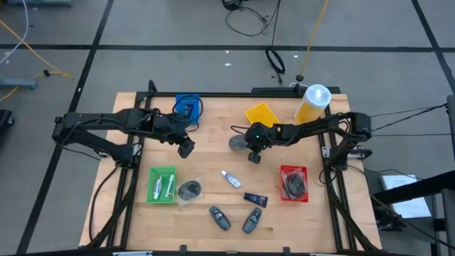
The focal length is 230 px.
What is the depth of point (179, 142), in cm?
77.0
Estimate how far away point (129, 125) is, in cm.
62.8
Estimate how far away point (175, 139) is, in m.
0.767
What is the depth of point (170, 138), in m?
0.749
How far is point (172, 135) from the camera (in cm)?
74.8
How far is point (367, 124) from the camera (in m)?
0.681
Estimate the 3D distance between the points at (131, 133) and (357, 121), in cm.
67.7
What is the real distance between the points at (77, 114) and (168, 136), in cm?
26.7
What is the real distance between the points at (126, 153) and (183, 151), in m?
0.305
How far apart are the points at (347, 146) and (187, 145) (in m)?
0.557
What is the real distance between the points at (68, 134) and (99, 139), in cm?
14.3
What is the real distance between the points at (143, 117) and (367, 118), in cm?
66.9
